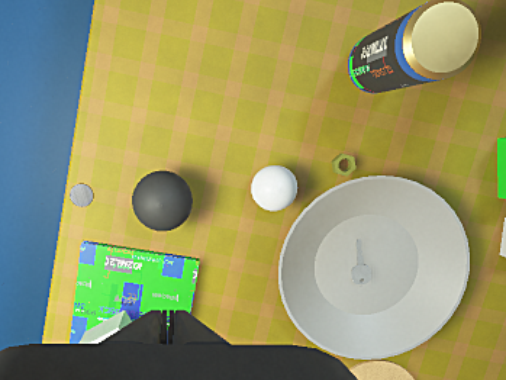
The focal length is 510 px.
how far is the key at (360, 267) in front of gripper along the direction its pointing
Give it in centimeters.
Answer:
~32.5 centimeters.
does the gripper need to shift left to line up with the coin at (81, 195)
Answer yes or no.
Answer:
Yes.
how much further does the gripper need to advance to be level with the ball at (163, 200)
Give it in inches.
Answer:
~11.2 inches.
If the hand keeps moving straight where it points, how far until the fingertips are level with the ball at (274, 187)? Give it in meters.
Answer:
~0.295 meters.
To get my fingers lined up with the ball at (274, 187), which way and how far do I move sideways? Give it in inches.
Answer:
3.6 inches right.
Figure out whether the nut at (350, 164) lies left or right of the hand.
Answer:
Right.
